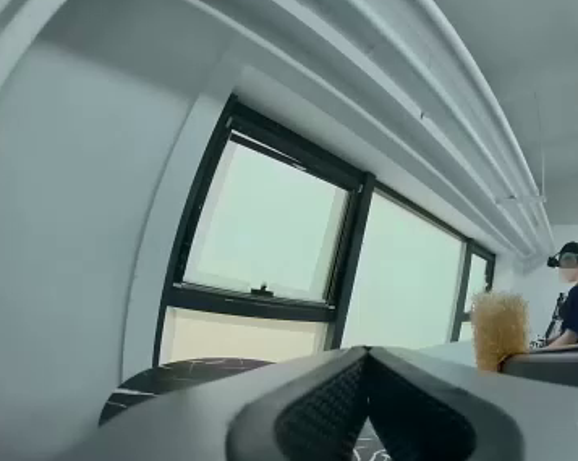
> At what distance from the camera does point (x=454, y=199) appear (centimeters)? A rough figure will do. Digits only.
157
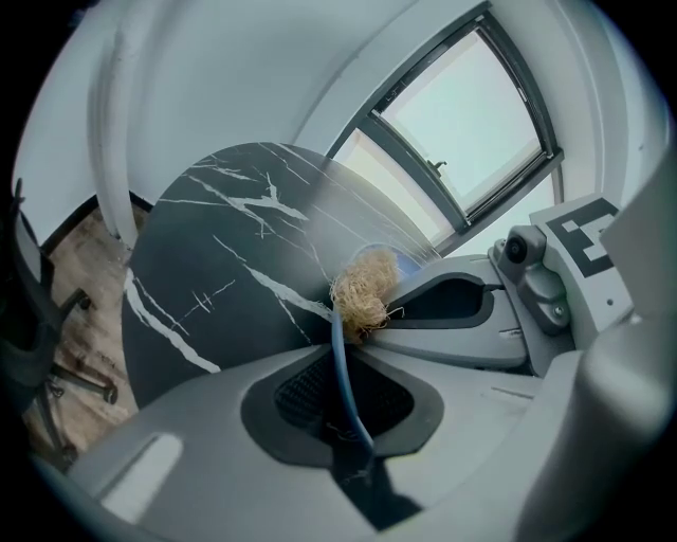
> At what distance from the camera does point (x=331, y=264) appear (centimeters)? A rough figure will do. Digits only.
17
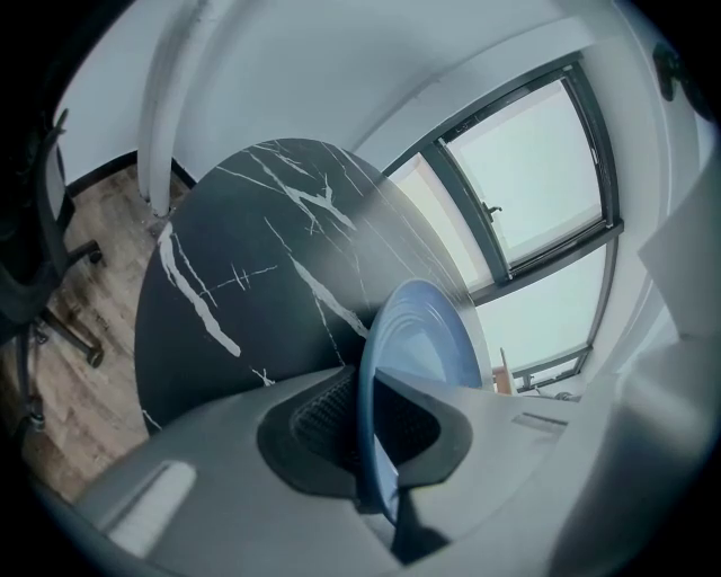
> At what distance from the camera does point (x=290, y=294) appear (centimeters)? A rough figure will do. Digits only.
10
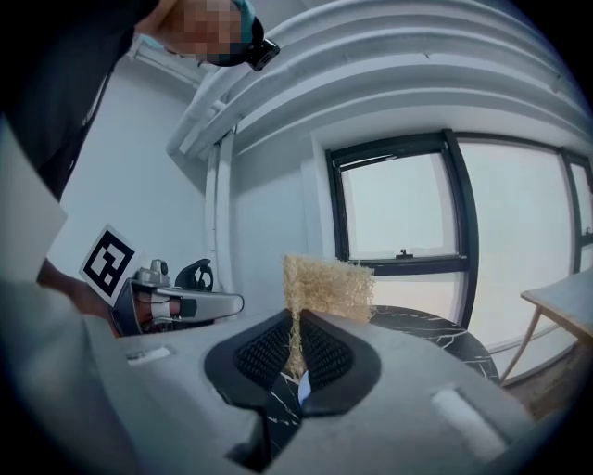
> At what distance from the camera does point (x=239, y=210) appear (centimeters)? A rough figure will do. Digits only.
109
